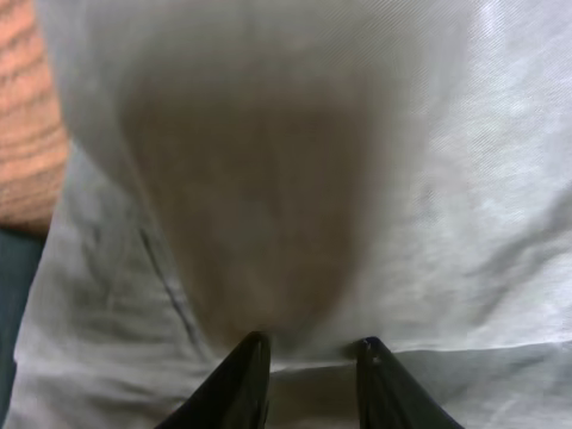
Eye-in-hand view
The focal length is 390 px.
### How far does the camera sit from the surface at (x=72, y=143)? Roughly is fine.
~5 inches

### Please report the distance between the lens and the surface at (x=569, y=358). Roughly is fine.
~4 inches

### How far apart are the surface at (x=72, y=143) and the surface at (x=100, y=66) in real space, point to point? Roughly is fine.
~1 inch

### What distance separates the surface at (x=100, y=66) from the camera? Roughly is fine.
~5 inches

